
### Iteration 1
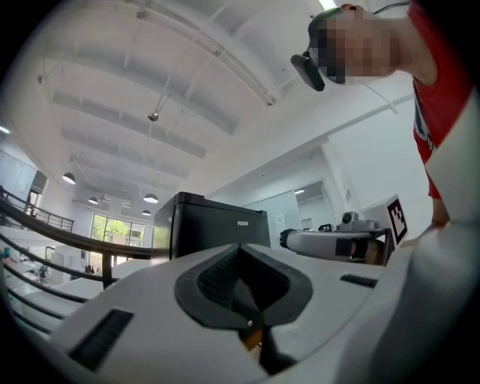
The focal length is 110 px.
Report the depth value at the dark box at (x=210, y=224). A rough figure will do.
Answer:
about 28 cm
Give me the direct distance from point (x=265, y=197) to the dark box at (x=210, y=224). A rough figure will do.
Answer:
about 386 cm

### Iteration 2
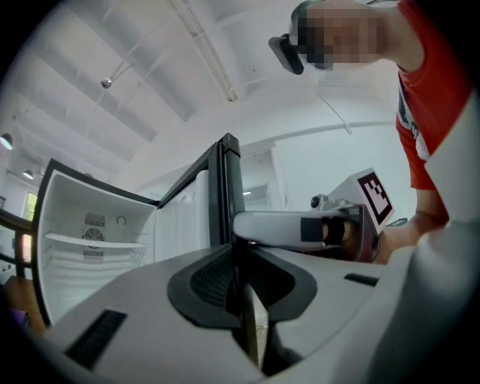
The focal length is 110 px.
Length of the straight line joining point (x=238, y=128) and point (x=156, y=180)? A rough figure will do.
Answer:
about 192 cm
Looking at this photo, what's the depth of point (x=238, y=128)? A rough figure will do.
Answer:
about 161 cm
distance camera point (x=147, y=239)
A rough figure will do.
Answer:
about 37 cm
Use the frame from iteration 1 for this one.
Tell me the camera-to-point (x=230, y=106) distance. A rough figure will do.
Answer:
about 219 cm
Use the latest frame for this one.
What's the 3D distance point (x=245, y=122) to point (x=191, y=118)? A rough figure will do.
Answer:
about 149 cm
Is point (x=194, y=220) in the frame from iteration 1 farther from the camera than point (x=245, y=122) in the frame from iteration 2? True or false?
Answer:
false
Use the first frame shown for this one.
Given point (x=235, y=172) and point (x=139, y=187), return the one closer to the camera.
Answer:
point (x=235, y=172)
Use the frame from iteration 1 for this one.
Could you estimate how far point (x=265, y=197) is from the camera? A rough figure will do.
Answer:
about 401 cm
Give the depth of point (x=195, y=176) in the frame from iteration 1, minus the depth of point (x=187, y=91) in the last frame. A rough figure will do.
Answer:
198 cm
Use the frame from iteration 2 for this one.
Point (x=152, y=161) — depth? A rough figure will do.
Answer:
about 230 cm
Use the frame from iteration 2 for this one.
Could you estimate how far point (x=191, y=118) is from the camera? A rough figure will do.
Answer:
about 223 cm
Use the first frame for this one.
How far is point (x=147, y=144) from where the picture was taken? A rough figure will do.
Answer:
about 229 cm
